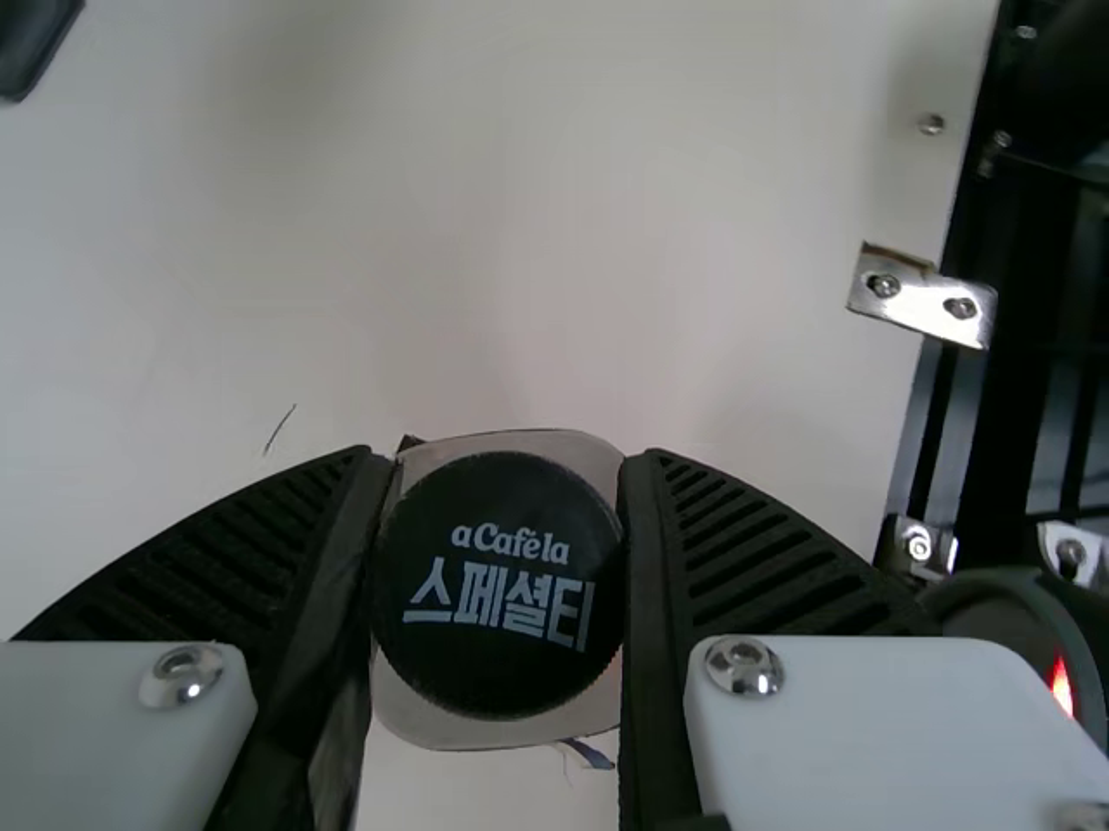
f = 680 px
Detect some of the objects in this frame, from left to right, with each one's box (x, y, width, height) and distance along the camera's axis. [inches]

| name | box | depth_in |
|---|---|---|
| metal bracket | [847, 242, 149, 108] | 13.0 |
| metal bracket | [873, 516, 85, 69] | 11.8 |
| black metal frame | [887, 0, 222, 568] | 12.5 |
| metal bracket | [1036, 521, 73, 73] | 11.7 |

